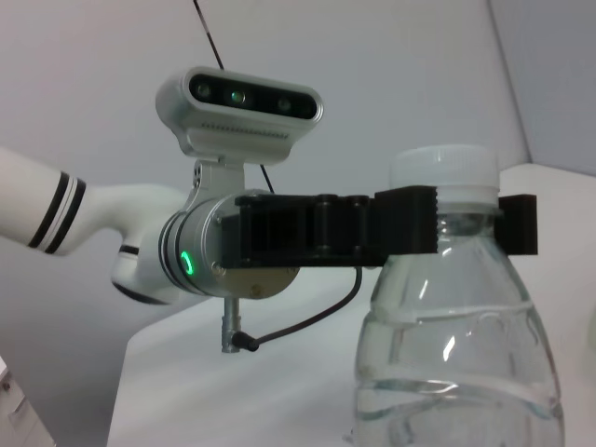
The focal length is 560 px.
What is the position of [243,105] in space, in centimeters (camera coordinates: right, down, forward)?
(-3.0, -5.9, 28.2)

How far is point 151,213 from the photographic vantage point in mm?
416

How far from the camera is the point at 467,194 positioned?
0.17 m

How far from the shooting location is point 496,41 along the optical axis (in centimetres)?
74.9

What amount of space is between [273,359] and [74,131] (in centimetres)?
39.1

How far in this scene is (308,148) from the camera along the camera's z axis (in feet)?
2.53

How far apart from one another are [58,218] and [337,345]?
0.885 feet

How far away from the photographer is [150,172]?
74.0cm

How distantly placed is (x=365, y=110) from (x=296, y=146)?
0.344ft

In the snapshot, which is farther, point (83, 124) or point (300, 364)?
point (83, 124)

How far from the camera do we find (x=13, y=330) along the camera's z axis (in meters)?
0.73

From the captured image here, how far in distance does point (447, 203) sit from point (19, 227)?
33.2 centimetres

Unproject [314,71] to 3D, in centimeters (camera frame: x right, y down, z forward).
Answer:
(1.3, -20.2, 74.2)

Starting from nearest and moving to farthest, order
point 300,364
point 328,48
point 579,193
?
point 300,364
point 579,193
point 328,48

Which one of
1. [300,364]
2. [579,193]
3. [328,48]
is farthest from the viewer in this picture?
[328,48]

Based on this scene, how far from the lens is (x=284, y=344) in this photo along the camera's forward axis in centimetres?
56.9

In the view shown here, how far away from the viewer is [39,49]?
2.237 ft

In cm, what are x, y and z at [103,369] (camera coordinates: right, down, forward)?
(-27.1, 19.6, 76.9)

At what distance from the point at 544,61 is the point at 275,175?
364 mm

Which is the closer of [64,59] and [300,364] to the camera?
[300,364]

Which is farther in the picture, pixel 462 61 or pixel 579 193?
pixel 462 61

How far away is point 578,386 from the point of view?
37.4 cm

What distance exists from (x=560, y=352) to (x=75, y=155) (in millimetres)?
589
